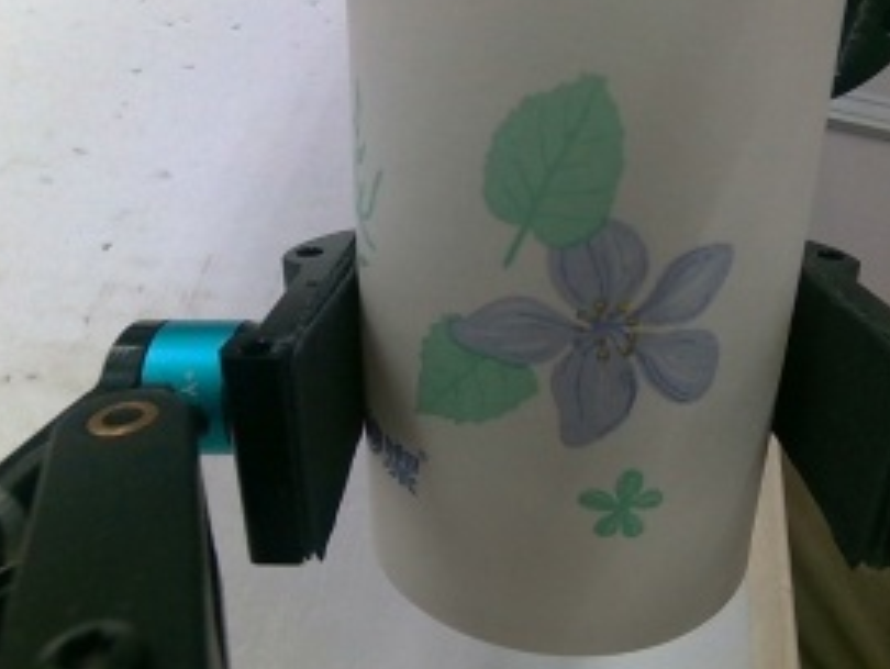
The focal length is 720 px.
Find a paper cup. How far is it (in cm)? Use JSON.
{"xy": [598, 21], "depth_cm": 6.2}
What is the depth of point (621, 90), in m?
0.064
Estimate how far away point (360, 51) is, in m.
0.073
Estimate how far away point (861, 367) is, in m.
0.077
